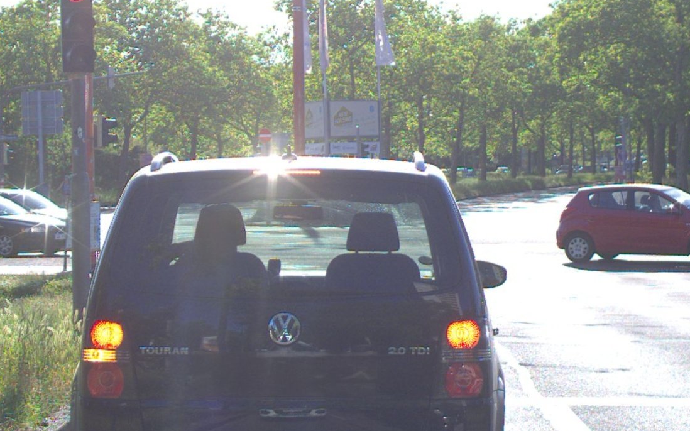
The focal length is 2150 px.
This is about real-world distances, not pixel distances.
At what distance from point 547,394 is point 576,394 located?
0.21 m

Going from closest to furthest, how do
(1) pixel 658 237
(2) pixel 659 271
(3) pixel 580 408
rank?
(3) pixel 580 408 < (2) pixel 659 271 < (1) pixel 658 237

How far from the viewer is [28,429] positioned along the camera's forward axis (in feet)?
39.5

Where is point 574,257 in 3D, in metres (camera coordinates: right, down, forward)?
(4.41, 0.80, 41.39)

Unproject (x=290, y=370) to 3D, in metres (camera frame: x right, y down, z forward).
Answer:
(-0.20, 0.57, 8.02)

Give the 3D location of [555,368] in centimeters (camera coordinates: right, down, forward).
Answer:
(176, 127, 1795)

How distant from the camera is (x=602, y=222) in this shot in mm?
41051

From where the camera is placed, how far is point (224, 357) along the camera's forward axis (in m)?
8.01

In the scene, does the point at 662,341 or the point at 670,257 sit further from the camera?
the point at 670,257

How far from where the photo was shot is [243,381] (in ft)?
26.5

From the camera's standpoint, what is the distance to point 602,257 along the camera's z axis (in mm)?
42374

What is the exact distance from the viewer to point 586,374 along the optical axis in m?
17.2

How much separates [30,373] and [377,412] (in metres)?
6.31

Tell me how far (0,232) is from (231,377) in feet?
135

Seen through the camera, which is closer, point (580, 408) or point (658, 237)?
point (580, 408)

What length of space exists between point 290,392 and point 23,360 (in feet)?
20.8

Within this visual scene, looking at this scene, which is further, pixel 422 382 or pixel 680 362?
pixel 680 362

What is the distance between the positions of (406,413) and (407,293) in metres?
0.44

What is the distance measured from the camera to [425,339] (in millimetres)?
8013

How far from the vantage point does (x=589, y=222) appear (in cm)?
4120

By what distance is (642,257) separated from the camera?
137ft

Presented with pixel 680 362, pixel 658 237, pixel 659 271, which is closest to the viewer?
pixel 680 362

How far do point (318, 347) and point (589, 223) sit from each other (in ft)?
110
